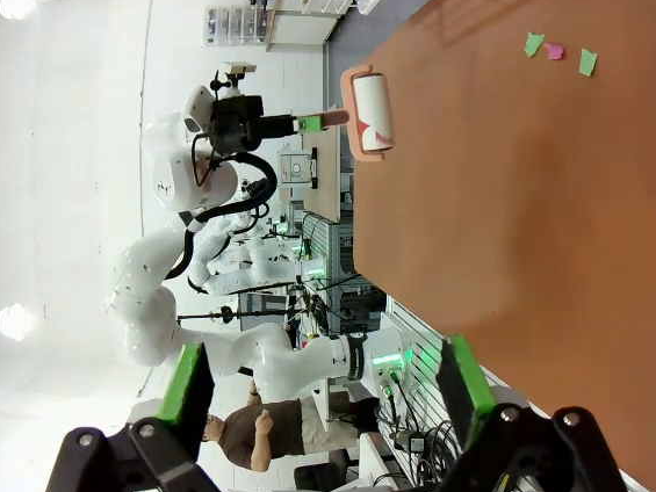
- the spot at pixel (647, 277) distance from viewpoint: 0.3 metres
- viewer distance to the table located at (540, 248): 0.5 metres
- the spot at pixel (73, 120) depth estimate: 3.3 metres
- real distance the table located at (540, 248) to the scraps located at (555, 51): 0.2 metres
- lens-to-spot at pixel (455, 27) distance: 0.6 metres
